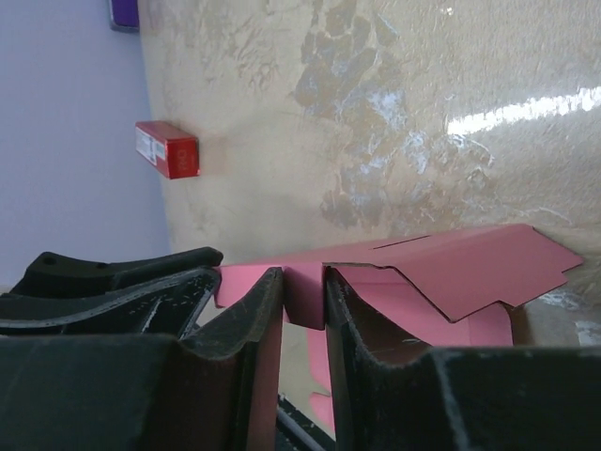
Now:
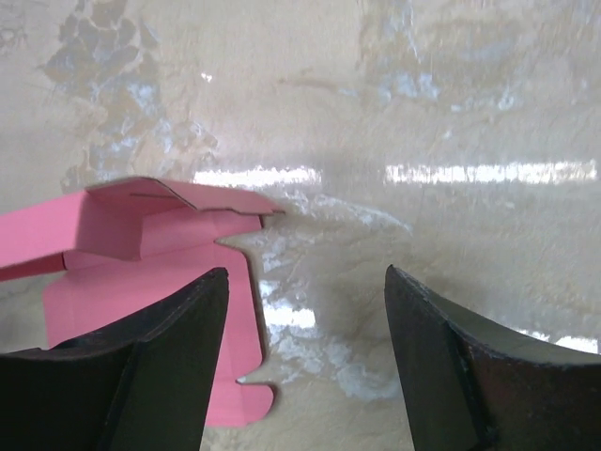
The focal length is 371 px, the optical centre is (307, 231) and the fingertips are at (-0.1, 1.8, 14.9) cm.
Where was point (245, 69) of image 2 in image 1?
[528, 38]
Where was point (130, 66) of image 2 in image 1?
[370, 72]
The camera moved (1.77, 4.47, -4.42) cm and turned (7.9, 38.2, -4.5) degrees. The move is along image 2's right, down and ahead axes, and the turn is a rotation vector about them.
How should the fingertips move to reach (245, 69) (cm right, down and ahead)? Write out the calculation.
In image 1: (528, 38)
Lens distortion: small
With the camera's turn undone = (528, 38) rotated by (-7.9, -38.2, 4.5) degrees = (265, 127)
Shift in y = 127 - 69 = 58 px
Pixels from centre = 127 - 231 = -104 px
Depth = (focal length * move down - pixels from centre * move ahead) / shift = (371 * 4.47 - (-104) * (-4.42)) / 58 = (1658.37 - 459.68) / 58 = 1198.69 / 58 = 20.7 cm
Right of the camera = (x - centre x) * depth / focal length = (245 - 307) * 20.7 / 371 = -3.5 cm
Down from the camera = (y - centre y) * depth / focal length = (69 - 231) * 20.7 / 371 = -9.0 cm
Offset = (right, down, depth) - fingertips = (-3.5, -9.0, 20.7) - (-0.1, 1.8, 14.9) = (-3.4, -10.8, 5.8) cm
Between the fingers? no
